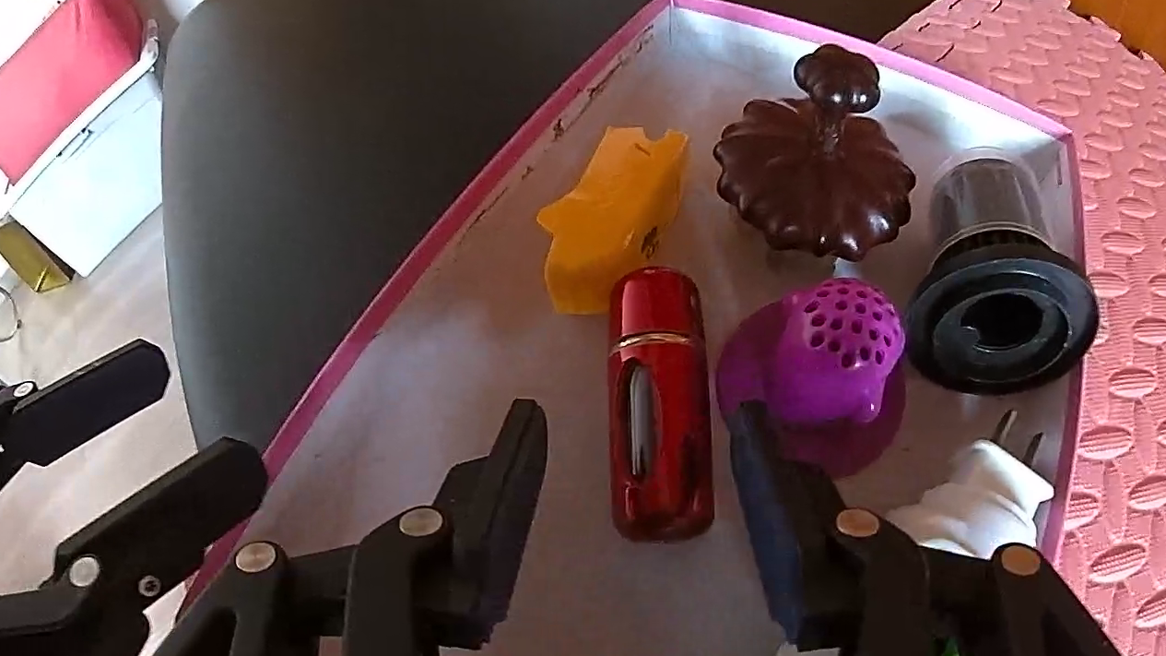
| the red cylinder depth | 125 mm |
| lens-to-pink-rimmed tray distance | 150 mm |
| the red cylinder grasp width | 23 mm |
